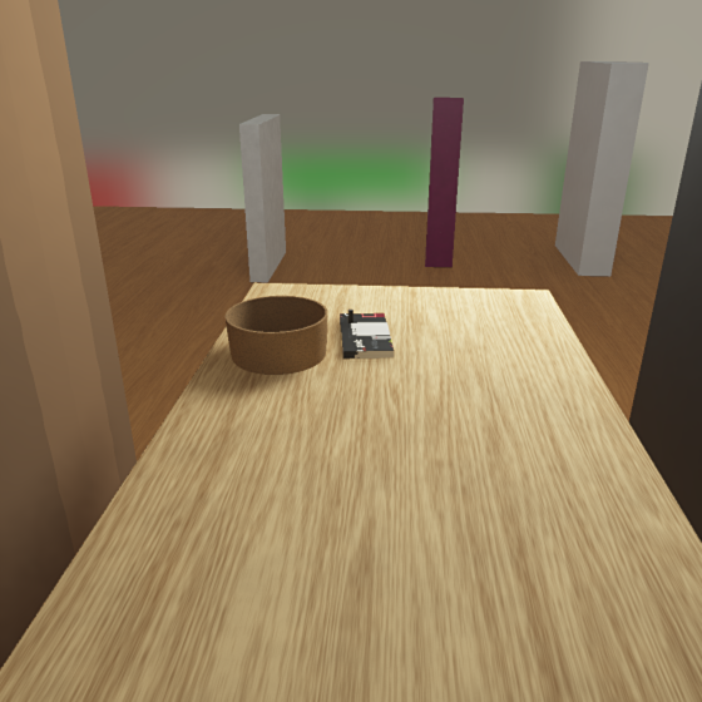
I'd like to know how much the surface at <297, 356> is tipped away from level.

86 deg

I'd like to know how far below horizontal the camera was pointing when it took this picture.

25 deg

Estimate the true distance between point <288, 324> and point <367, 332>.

0.119m

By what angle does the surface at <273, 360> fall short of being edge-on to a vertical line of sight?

4 deg

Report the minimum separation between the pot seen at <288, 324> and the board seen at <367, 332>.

0.022m

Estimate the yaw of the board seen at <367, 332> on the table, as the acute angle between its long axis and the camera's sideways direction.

87 deg

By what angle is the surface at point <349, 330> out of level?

0 deg

